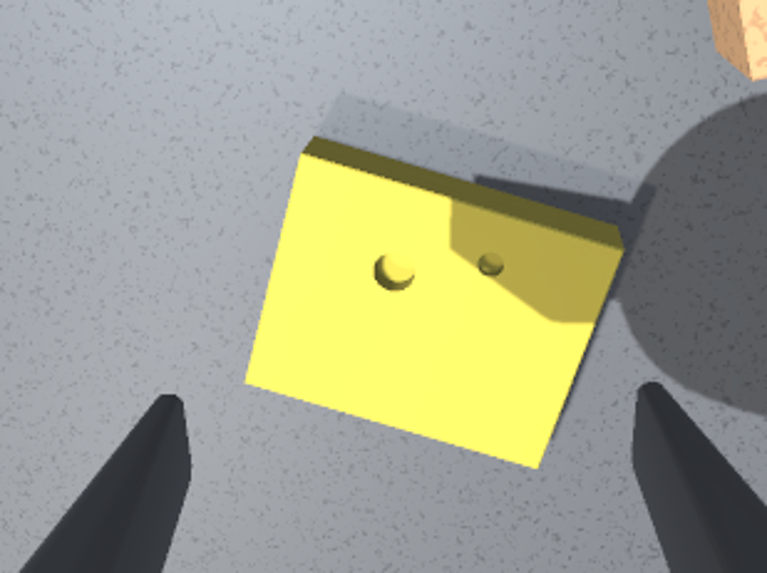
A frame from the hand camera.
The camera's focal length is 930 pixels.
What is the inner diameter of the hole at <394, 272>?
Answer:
Roughly 0.4in
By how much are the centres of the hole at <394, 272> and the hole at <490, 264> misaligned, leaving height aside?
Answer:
Roughly 1.0in
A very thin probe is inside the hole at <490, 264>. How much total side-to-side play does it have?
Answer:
Roughly 0.3in
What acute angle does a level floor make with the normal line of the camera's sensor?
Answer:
Roughly 65 deg
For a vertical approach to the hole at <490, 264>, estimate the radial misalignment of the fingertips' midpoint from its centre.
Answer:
Roughly 0.8in
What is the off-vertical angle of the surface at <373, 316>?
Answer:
Roughly 90 deg
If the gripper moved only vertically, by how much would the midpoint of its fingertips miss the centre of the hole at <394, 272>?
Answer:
Roughly 1.1in
